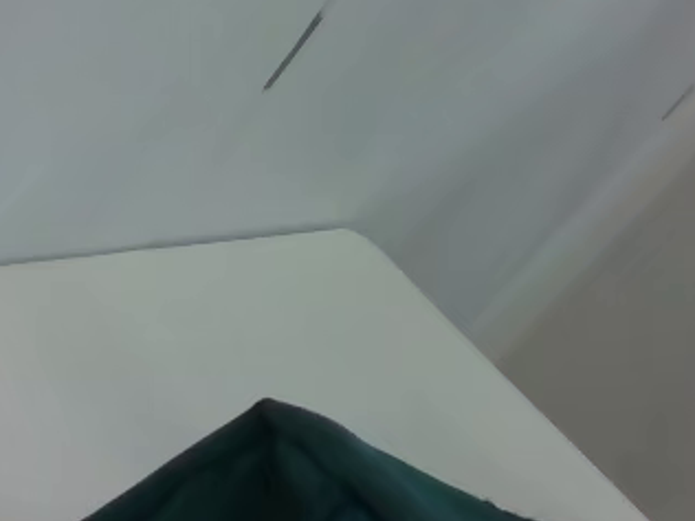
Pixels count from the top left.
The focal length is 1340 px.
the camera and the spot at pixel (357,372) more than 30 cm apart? yep
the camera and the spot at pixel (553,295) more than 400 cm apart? nope
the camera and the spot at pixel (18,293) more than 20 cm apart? yep
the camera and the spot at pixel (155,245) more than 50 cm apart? yep
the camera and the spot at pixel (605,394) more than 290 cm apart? nope
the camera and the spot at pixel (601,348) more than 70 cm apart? yep
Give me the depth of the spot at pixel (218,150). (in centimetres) 62.6 cm
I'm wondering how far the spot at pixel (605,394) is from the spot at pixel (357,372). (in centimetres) 93.7 cm
